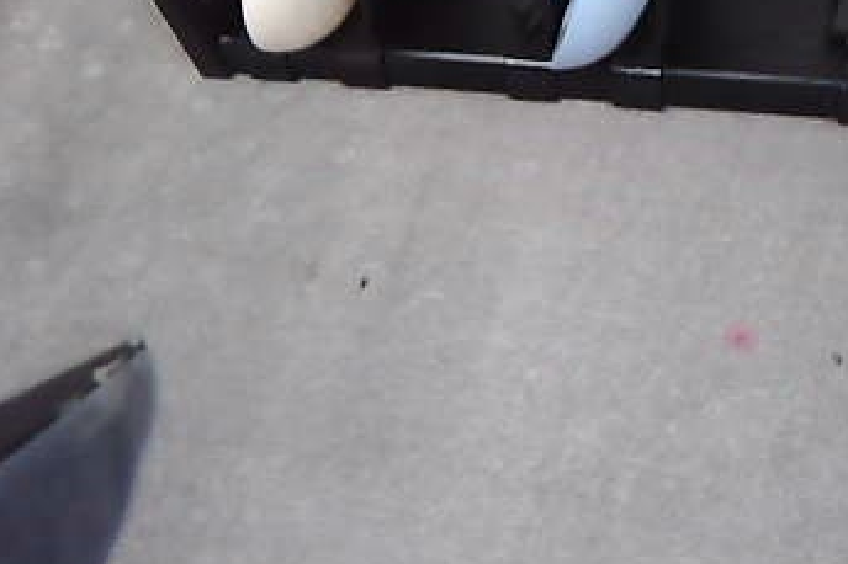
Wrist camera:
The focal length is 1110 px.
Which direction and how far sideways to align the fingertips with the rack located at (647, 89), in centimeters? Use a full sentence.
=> The horizontal offset in the image from the tool tip to the rack is 3.8 centimetres right.
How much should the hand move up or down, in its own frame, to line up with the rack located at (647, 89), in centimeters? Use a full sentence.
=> The TCP, moving up or down in the gripper's own frame to center on the rack located at (647, 89), needs to go 7.6 centimetres down.
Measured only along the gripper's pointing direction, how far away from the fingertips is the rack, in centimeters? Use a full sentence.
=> Ignoring sideways offset, the rack is ahead of the fingertips along the gripper's axis by 35.3 centimetres.
